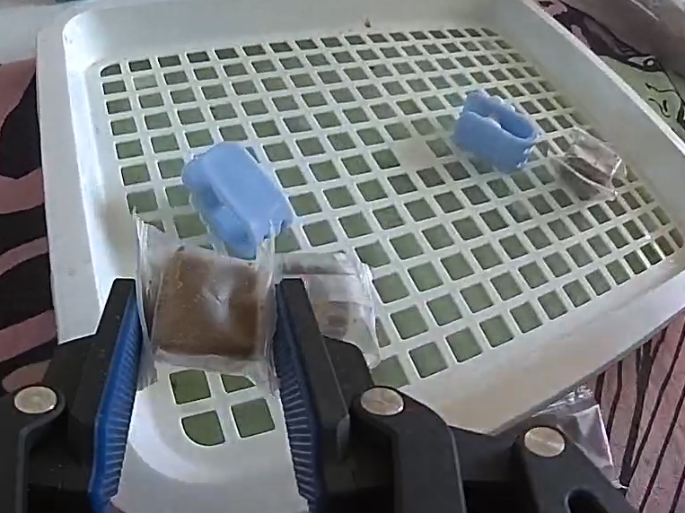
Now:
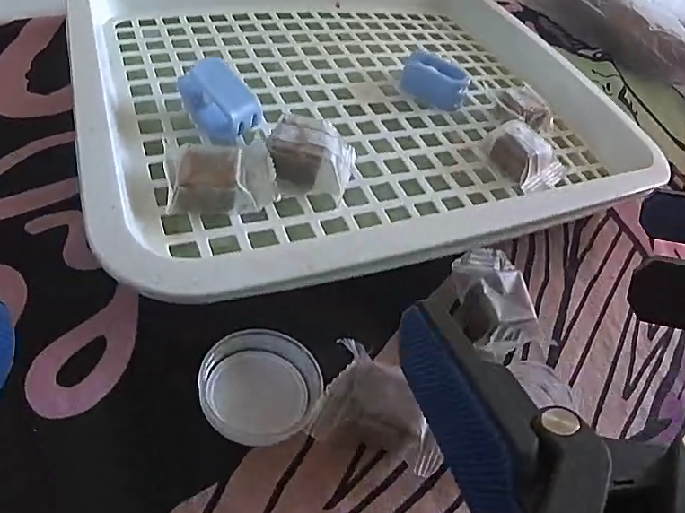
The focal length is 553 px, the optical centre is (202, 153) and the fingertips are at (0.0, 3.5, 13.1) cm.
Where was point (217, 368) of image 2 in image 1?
out of view
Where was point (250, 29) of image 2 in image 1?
[266, 67]
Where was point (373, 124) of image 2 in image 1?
[425, 203]
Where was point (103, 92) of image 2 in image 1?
[83, 189]
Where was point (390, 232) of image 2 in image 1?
[458, 385]
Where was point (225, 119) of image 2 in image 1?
[244, 228]
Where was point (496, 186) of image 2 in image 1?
[571, 279]
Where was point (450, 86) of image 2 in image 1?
[514, 145]
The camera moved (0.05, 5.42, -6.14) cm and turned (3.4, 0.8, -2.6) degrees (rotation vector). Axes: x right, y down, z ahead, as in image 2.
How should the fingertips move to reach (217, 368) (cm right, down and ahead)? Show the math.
In image 1: out of view, so can't triangulate
Depth ~ 18.1 cm
Right of the camera ~ 0.5 cm
Down from the camera ~ 7.5 cm
From the fingertips = (right, down, depth) - fingertips = (0.5, 7.5, 18.1) - (0.0, 3.5, 13.1) = (0.5, 4.0, 5.0) cm
Would the fingertips close on that exact spot? no
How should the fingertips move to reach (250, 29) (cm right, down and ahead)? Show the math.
In image 1: (266, 67)
Lens distortion: small
Corrected for the turn = (266, 67) rotated by (-3.4, -0.8, 2.6) degrees = (261, 103)
Shift in y = 103 - 29 = 74 px
Pixels from centre = 103 - 153 = -50 px
Depth = (focal length * move down - pixels from centre * move ahead) / shift = (553 * 5.42 - (-50) * (-6.14)) / 74 = (2997.26 - 307) / 74 = 2690.26 / 74 = 36.4 cm
Right of the camera ~ 3.2 cm
Down from the camera ~ -8.4 cm
From the fingertips = (right, down, depth) - fingertips = (3.2, -8.4, 36.4) - (0.0, 3.5, 13.1) = (3.2, -11.9, 23.3) cm
Would the fingertips close on that exact spot? no
